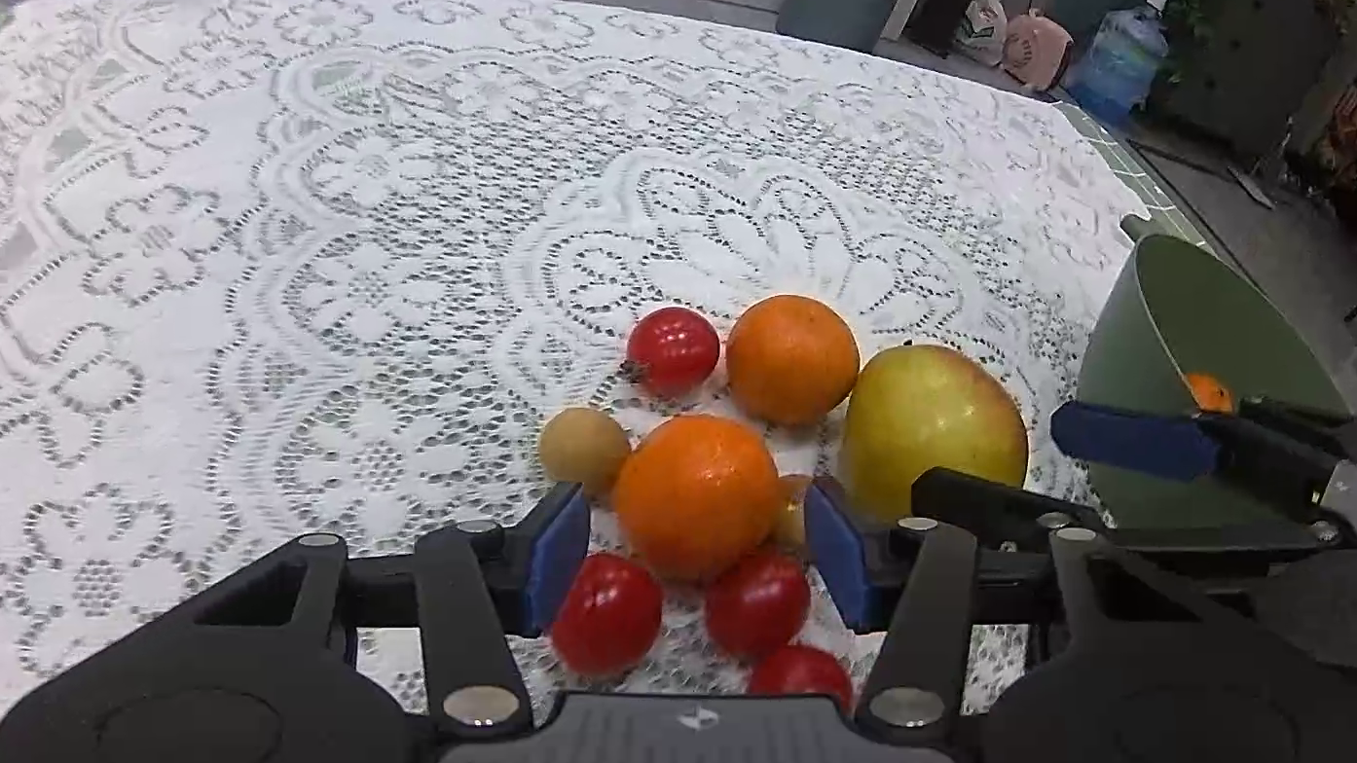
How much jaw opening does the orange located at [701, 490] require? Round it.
5 centimeters
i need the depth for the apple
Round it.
22 centimeters
